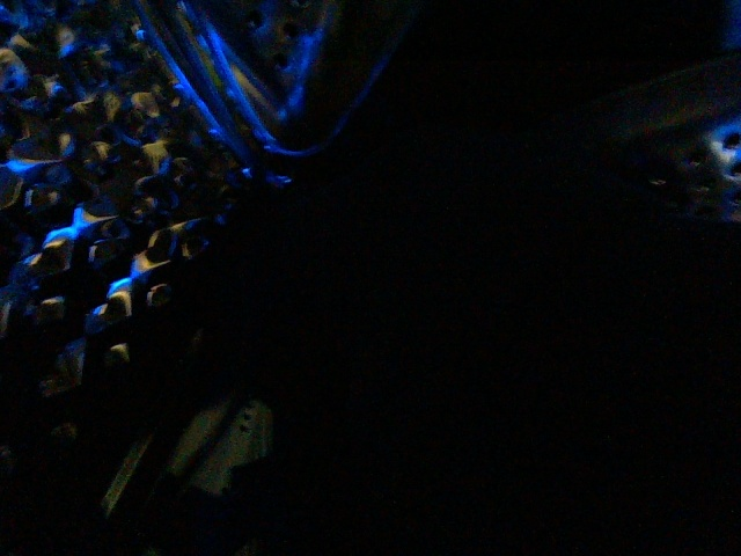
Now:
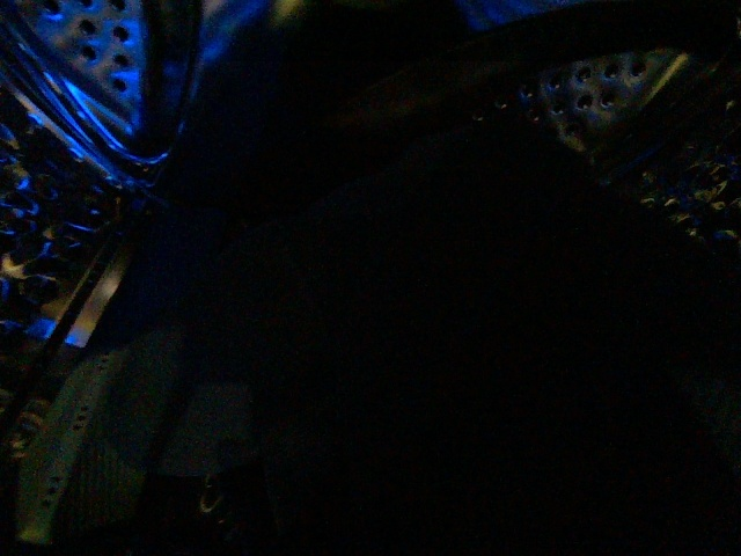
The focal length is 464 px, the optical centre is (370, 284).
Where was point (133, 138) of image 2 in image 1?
[283, 126]
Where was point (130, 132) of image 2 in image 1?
[282, 114]
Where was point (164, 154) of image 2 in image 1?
[315, 149]
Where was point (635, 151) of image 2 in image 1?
out of view
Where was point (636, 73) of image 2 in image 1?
out of view
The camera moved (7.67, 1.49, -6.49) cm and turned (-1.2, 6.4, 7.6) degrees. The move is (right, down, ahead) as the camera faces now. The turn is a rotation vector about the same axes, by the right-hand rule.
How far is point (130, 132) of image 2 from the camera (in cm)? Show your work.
In image 1: (282, 114)
Lens distortion: small
Without the rotation = (282, 114) rotated by (1.2, -6.4, -7.6) degrees = (203, 115)
Disparity in x = 203 - 130 = 73 px
Pixels from centre = 203 - 370 = -167 px
Depth = (focal length * move right - pixels from centre * move ahead) / disparity = (464 * 7.67 - (-167) * (-6.49)) / 73 = (3558.88 - 1083.83) / 73 = 2475.05 / 73 = 33.9 cm
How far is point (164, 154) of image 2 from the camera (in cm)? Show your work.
In image 1: (315, 149)
Lens distortion: small
Without the rotation = (315, 149) rotated by (1.2, -6.4, -7.6) degrees = (242, 148)
Disparity in x = 242 - 164 = 78 px
Pixels from centre = 242 - 370 = -128 px
Depth = (focal length * move right - pixels from centre * move ahead) / disparity = (464 * 7.67 - (-128) * (-6.49)) / 78 = (3558.88 - 830.72) / 78 = 2728.16 / 78 = 35.0 cm
